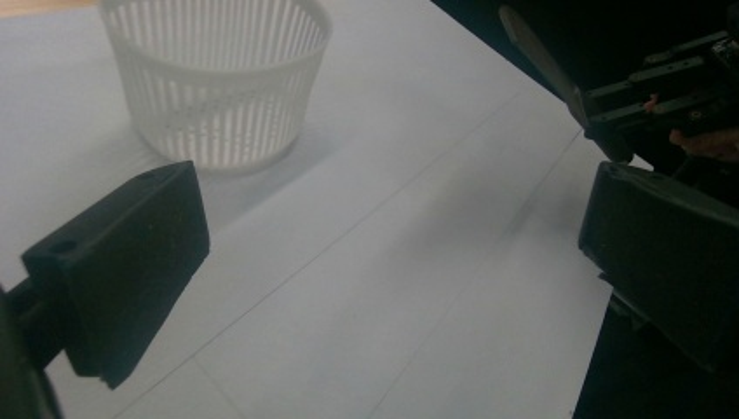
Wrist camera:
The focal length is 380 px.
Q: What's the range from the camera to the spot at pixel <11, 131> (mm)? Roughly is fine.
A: Somewhere near 239 millimeters.
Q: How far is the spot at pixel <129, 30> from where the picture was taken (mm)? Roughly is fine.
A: The camera is 232 millimeters from the spot at pixel <129, 30>.
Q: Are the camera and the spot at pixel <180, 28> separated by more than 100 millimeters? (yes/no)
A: Yes.
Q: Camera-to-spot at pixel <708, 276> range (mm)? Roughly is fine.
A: It's roughly 62 millimeters from the lens.
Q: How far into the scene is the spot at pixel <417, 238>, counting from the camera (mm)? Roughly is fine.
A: It's 302 millimeters away.
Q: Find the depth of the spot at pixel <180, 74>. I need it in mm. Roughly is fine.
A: 195 millimeters from the camera.
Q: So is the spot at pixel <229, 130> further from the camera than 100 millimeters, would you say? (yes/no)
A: Yes.
